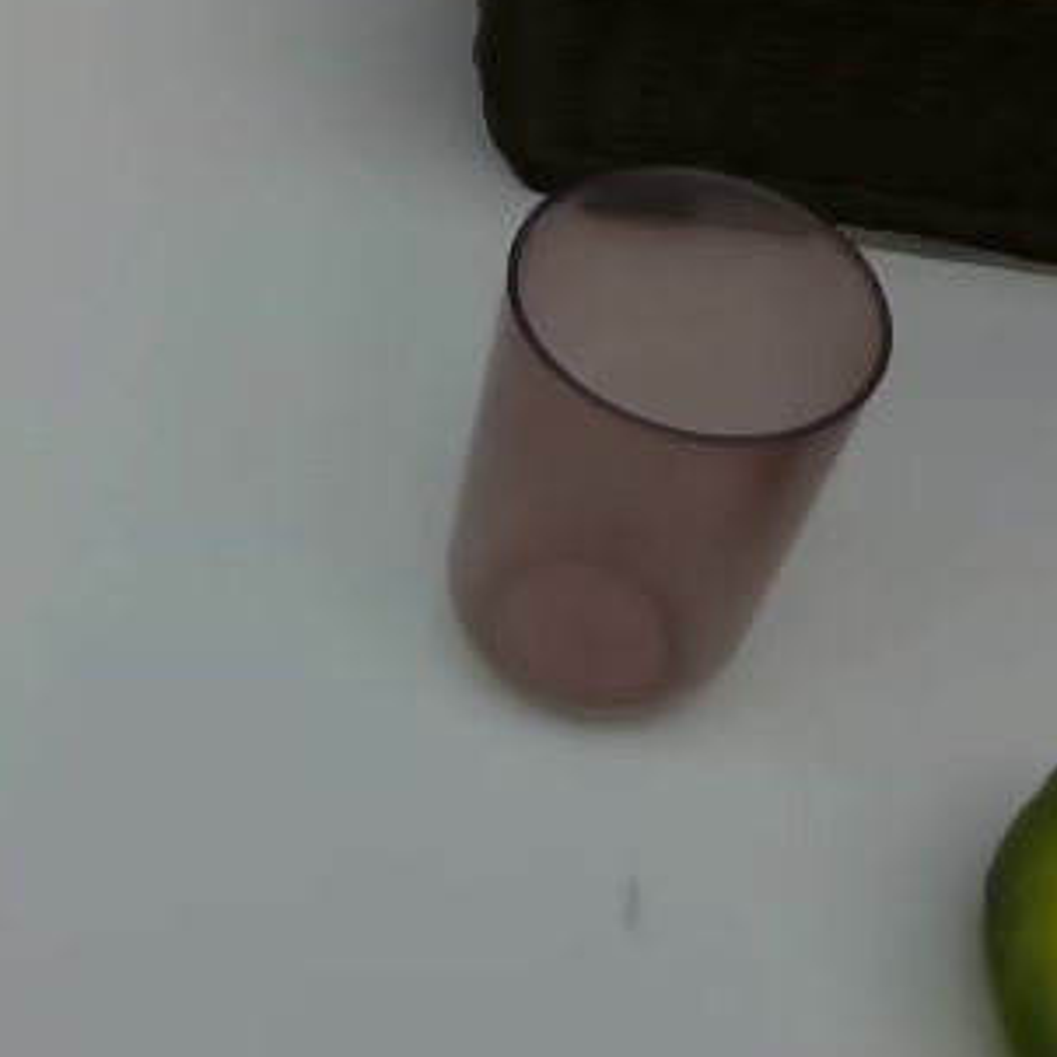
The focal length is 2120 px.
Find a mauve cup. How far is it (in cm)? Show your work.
Location: (691, 351)
Opposite edges: (616, 709), (725, 177)
Size in the image = √((725 − 616)² + (709 − 177)²) = 543 px
Actual size ≈ 10.5 cm
Depth = focal length × actual size ÷ size in the image = 2120 × 10.5 ÷ 543 = 41.0 cm
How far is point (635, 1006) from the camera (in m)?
0.40
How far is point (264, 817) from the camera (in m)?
0.41
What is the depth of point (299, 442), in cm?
47.2
